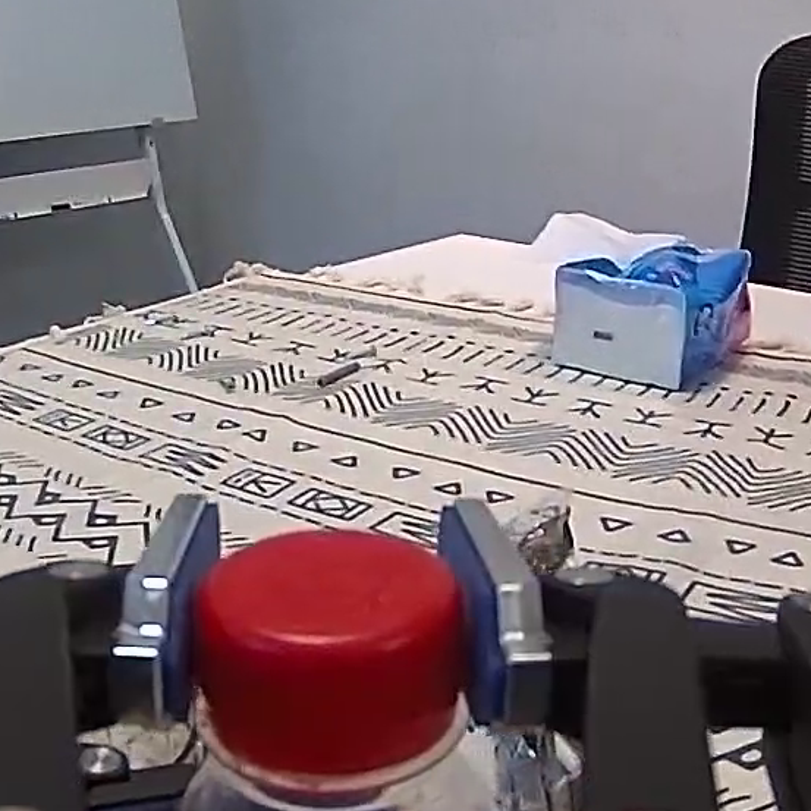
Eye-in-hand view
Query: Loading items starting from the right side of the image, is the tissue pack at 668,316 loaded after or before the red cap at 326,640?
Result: before
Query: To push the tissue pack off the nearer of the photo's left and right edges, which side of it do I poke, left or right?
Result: left
